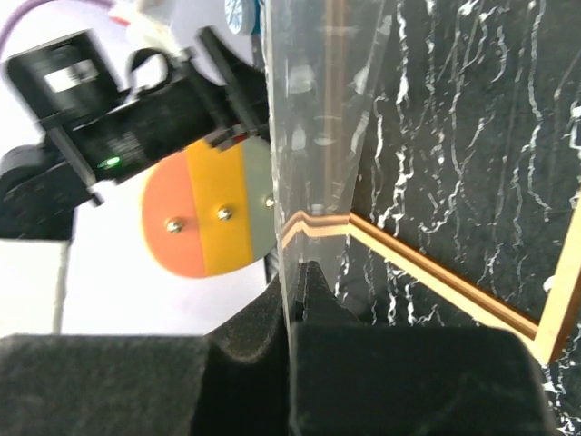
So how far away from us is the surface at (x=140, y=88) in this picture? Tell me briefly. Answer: Depth: 35.7 cm.
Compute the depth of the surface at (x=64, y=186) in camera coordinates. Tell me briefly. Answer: About 32.8 cm.
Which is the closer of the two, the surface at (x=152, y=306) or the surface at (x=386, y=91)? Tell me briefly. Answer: That's the surface at (x=386, y=91).
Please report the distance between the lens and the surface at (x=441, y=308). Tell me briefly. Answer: Around 42.3 cm.
